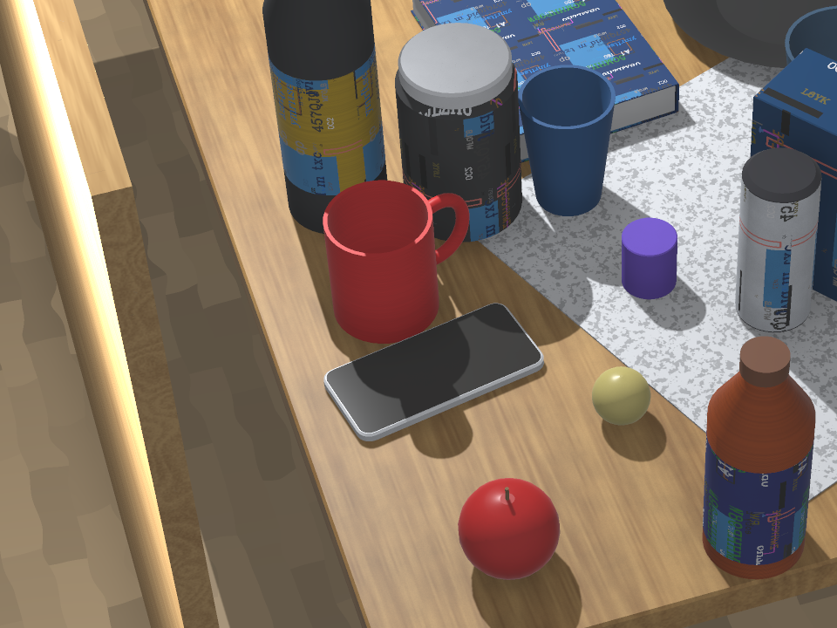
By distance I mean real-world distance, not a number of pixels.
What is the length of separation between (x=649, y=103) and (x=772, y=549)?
1.462ft

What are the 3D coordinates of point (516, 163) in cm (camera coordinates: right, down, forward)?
(7.1, -10.9, 175.7)

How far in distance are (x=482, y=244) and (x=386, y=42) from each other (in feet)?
0.81

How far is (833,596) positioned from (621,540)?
2.665 feet

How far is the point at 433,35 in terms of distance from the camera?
172.4 centimetres

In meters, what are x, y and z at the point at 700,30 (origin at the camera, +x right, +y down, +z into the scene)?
(0.222, -0.223, 1.912)

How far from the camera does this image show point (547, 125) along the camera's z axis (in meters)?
1.73

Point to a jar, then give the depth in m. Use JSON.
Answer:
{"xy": [461, 125], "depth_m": 1.694}

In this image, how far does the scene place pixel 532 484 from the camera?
155.8cm

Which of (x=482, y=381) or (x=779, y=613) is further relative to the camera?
(x=779, y=613)

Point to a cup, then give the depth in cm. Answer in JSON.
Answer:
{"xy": [567, 135], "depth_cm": 172.6}

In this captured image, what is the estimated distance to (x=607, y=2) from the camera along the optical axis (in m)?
1.92

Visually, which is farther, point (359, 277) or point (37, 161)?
point (37, 161)

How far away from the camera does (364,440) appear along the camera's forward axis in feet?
5.43

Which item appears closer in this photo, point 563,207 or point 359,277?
point 359,277

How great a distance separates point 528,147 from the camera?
5.790 feet

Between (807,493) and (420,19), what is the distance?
1.990 ft

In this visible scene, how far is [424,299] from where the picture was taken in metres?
1.71

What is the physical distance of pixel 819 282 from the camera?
5.641 ft
